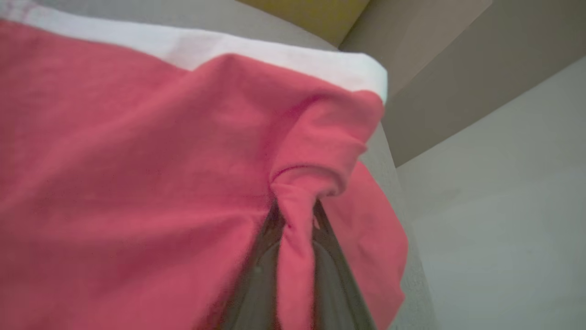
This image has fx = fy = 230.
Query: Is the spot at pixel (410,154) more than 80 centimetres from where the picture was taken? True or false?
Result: False
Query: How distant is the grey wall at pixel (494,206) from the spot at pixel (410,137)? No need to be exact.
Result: 20 centimetres
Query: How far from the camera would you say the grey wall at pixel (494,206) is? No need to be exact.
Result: 41 centimetres
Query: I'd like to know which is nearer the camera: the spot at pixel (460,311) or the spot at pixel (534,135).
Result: The spot at pixel (534,135)
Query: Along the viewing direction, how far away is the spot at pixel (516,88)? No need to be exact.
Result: 37 centimetres
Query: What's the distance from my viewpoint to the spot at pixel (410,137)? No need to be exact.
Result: 47 centimetres
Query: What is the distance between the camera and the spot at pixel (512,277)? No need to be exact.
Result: 38 centimetres
